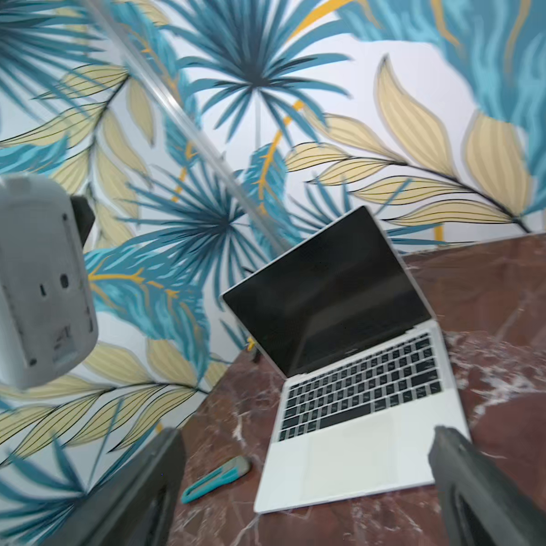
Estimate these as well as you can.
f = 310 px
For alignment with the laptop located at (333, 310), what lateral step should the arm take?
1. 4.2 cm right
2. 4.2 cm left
1
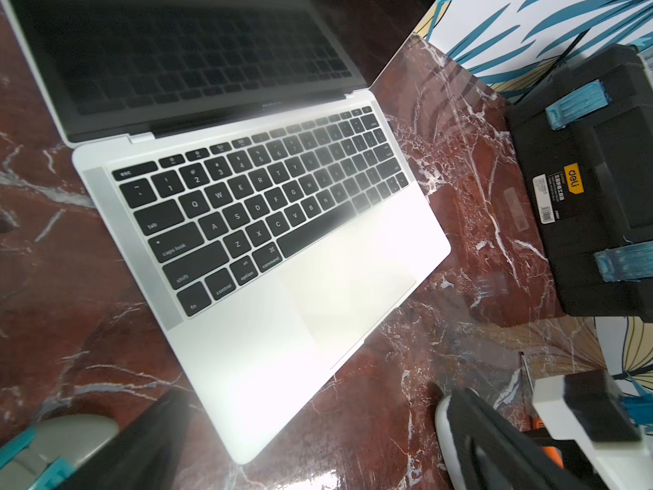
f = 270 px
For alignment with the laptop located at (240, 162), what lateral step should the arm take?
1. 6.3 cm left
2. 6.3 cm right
1
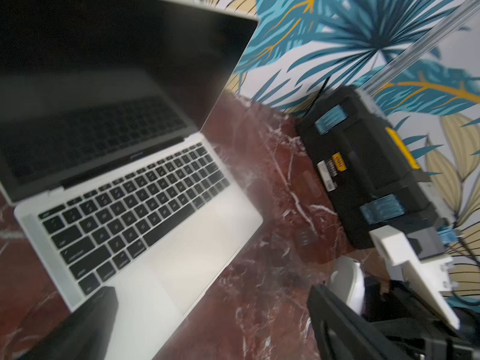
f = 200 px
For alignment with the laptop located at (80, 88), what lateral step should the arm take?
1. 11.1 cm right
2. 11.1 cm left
2
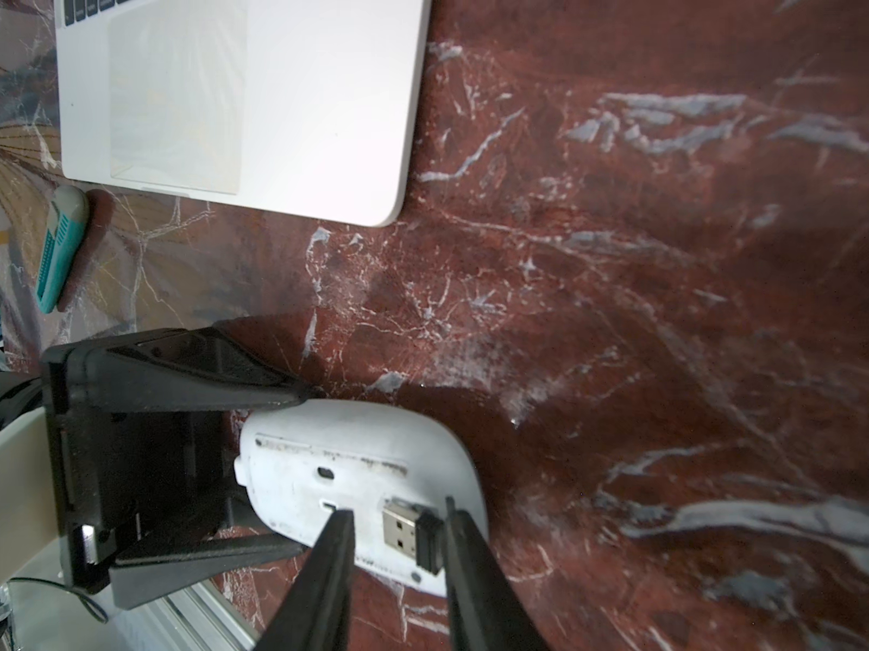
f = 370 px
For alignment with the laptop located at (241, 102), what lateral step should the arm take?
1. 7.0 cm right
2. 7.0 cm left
2
